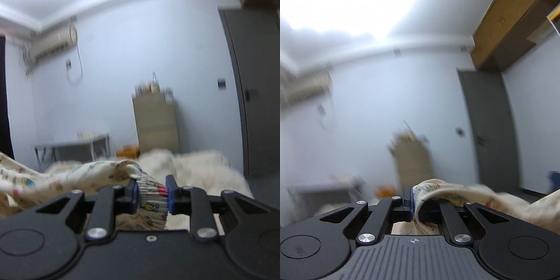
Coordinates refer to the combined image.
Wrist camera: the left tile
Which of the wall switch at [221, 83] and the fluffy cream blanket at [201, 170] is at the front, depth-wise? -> The fluffy cream blanket
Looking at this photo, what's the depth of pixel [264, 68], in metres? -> Approximately 1.661m
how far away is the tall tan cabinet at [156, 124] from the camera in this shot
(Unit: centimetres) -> Approximately 173.7cm
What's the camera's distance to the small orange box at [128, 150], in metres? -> Approximately 2.063m
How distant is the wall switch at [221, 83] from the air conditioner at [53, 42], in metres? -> Approximately 2.416m
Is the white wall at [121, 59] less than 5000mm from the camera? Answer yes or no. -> Yes
